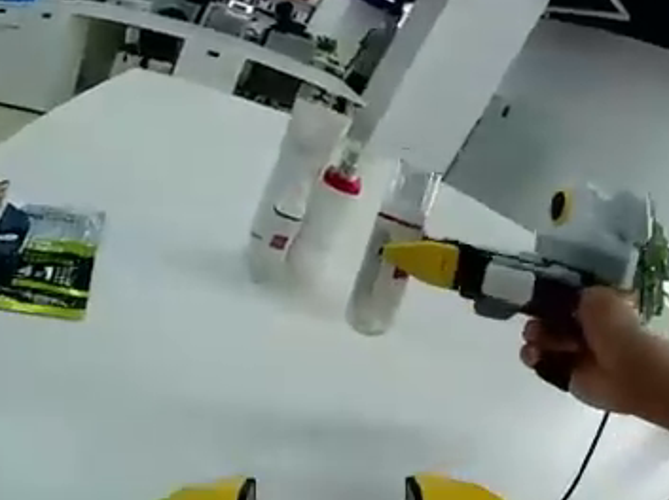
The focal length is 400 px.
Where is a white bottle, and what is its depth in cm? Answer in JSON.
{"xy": [376, 298], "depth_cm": 27.1}
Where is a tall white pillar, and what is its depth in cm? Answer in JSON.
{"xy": [440, 72], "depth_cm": 241.8}
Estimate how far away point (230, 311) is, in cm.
36.2
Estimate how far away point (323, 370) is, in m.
0.36
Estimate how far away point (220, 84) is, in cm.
204.1
